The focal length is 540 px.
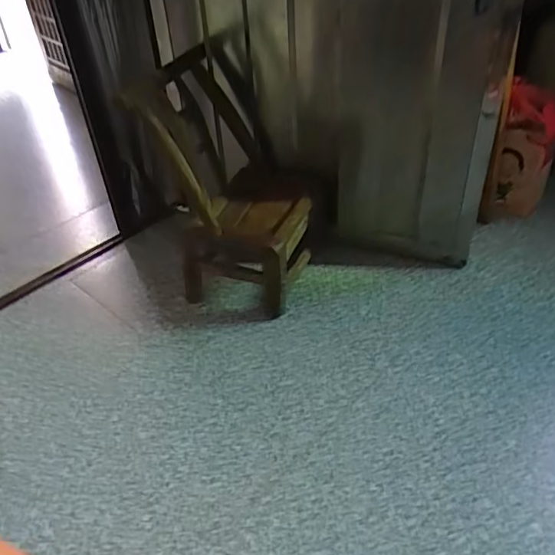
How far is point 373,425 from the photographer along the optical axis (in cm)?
100.9

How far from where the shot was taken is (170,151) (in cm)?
100.0

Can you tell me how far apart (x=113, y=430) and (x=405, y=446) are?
53.6cm

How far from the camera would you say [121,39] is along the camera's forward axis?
3.225ft

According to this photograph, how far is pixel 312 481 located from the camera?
922 millimetres

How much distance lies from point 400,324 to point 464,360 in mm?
157

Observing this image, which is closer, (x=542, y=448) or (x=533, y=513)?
(x=533, y=513)

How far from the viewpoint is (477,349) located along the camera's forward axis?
1152mm

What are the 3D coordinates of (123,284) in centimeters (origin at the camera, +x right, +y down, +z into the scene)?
(-36.4, 1.5, 128.1)

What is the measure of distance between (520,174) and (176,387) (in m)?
1.14

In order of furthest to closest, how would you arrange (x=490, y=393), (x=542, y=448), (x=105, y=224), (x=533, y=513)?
(x=105, y=224) → (x=490, y=393) → (x=542, y=448) → (x=533, y=513)

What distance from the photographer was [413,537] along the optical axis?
33.45 inches

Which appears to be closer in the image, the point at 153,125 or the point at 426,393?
the point at 153,125

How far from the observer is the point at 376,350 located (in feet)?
3.77

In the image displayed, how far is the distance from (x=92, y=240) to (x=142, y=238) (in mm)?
196

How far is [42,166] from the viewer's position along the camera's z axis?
1657 millimetres

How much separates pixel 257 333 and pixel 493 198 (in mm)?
863

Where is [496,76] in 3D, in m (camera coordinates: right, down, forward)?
(0.495, -0.456, 1.223)

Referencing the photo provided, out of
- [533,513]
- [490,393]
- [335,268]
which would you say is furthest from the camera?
[335,268]

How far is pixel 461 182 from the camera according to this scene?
1350 mm

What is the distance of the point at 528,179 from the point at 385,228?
501 millimetres

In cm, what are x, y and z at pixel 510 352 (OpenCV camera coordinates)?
(49.5, 15.9, 114.9)
